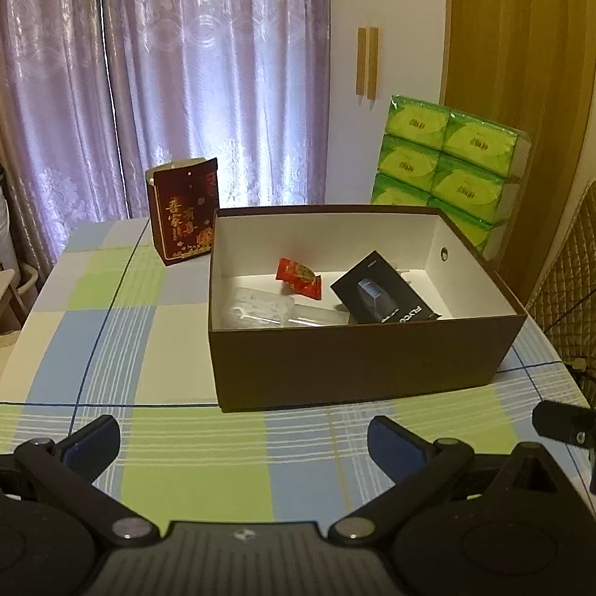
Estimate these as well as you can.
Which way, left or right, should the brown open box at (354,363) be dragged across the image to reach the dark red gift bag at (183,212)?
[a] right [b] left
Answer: [b] left
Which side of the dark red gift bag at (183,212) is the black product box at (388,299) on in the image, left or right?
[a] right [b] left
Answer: [a] right
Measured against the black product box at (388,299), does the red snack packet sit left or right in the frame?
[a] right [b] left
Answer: [b] left
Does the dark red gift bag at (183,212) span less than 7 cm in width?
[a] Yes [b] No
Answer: [b] No
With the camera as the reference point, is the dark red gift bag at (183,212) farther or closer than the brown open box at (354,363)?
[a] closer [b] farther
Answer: [b] farther
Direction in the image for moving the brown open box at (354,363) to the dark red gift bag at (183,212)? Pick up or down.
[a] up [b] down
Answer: [a] up
